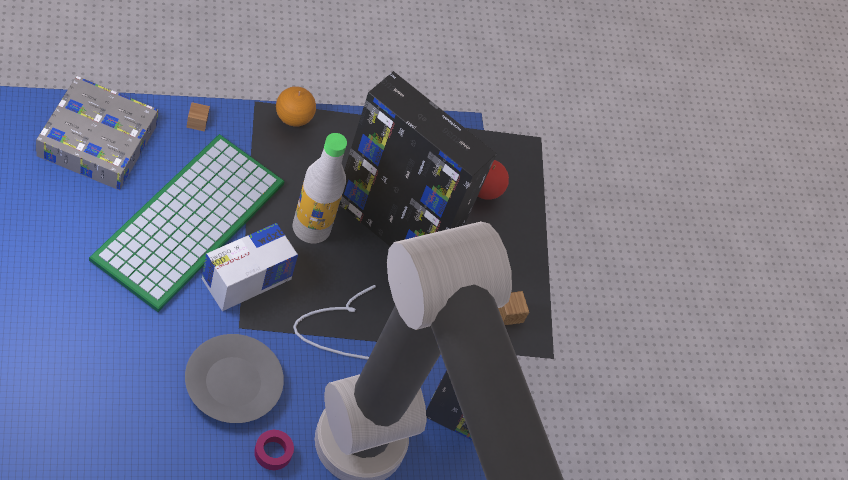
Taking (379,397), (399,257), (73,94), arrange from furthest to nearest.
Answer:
(73,94) > (379,397) > (399,257)

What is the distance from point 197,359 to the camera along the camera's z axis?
2093 millimetres

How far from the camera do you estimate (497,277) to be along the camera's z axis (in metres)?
1.623

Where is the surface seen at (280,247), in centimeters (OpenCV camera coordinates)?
(-21.0, 1.1, 214.7)

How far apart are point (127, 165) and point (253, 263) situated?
0.855ft

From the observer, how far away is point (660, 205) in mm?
3344

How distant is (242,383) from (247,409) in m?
0.044

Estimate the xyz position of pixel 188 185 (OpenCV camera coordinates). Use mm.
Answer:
(-359, -83, 2239)

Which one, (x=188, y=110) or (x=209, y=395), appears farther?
(x=188, y=110)

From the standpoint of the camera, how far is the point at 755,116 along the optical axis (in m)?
3.547

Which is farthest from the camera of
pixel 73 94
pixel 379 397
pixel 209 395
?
pixel 73 94

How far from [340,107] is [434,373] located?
1.612 feet

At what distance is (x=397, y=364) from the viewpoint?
1.789 m

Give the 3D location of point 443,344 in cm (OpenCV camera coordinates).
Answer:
(2.1, 11.4, 160.6)

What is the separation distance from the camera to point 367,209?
2252mm

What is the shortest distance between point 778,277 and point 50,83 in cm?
166.3

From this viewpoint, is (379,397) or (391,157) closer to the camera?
(379,397)

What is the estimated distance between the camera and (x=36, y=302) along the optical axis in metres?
2.101

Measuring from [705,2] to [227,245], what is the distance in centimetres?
196.4

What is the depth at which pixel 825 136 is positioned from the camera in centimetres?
356.2

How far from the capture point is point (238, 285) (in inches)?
83.19

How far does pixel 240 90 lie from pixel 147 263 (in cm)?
116.1

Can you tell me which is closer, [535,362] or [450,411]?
[450,411]
